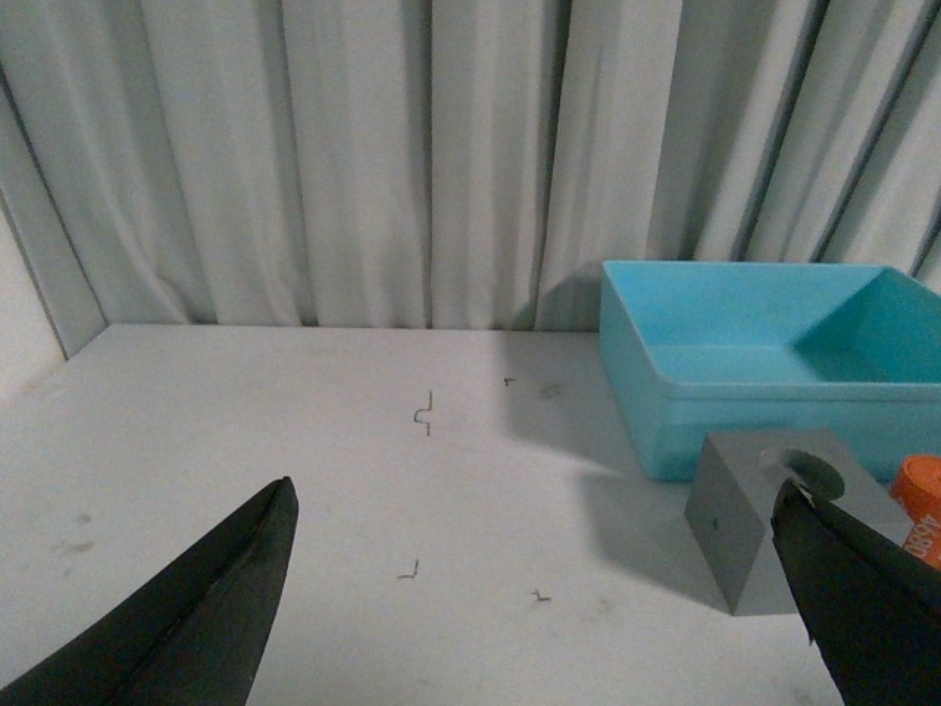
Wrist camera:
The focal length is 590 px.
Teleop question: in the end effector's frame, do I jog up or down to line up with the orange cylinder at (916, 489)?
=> down
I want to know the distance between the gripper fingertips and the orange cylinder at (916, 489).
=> approx. 15.0 inches
